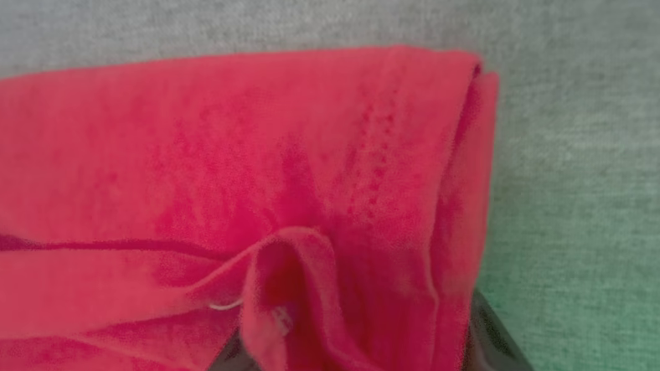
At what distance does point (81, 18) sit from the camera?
0.133 meters

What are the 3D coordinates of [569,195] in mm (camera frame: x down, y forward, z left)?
(2, 85, -51)

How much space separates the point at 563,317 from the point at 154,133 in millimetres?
108

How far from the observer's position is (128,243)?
0.114 m

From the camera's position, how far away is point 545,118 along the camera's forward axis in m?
0.088

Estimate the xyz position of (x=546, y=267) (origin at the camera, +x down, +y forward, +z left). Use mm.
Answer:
(18, 85, -47)

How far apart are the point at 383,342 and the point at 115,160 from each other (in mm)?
86

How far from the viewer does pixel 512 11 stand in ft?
0.304

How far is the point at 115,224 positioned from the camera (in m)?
0.116

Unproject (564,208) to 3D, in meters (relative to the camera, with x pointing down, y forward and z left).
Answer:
(0.005, 0.085, -0.050)

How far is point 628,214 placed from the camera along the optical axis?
0.080 meters

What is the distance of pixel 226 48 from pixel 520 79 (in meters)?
0.074

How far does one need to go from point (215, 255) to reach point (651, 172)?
0.102 metres

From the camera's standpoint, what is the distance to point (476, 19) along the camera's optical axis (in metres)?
0.095

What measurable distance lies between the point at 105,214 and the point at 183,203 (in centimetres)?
2.3

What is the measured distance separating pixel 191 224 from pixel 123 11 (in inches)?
2.63

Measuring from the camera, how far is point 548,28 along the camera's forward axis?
3.53 inches

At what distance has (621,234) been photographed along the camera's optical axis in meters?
0.080
